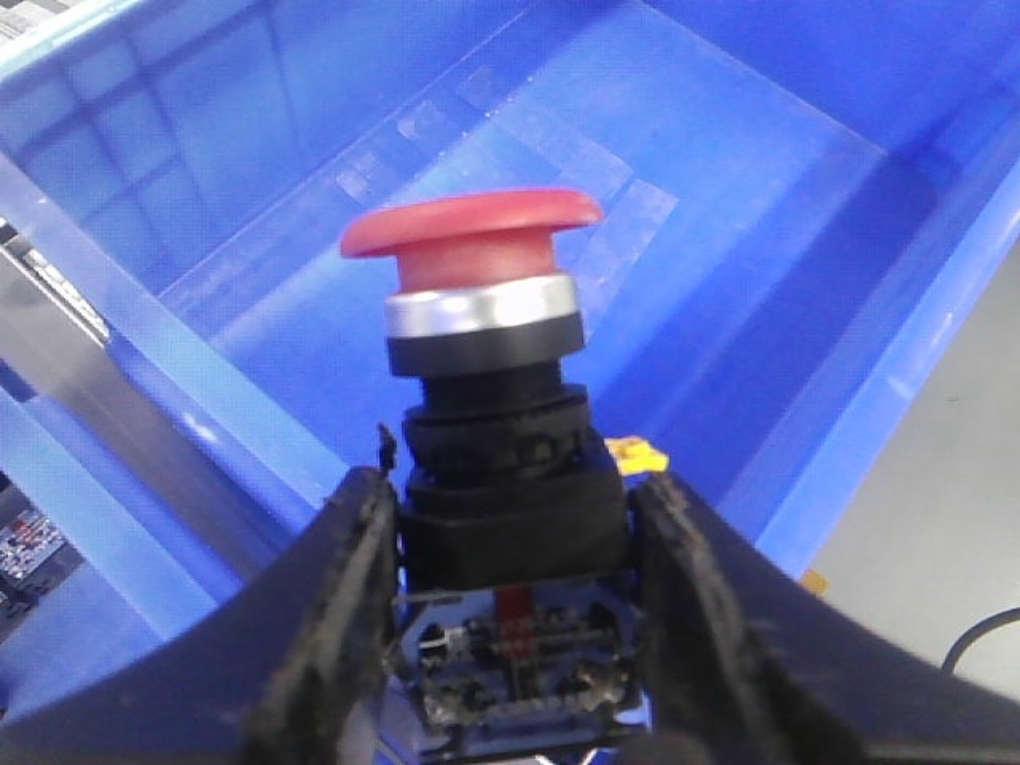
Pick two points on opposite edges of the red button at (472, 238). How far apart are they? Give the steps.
True span: about 1.2 cm
Endpoints: (467, 197), (478, 284)
Apparent span = sqrt((478 - 467)^2 + (284 - 197)^2) = 88 px
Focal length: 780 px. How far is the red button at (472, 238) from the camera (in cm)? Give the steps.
Distance = focal length * true span / apparent span = 780 * 1.2 / 88 = 10.6 cm
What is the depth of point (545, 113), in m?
0.505
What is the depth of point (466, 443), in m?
0.107
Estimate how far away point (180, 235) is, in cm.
40.5
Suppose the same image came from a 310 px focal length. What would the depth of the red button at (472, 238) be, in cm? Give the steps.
Distance = focal length * true span / apparent span = 310 * 1.2 / 88 = 4.2 cm
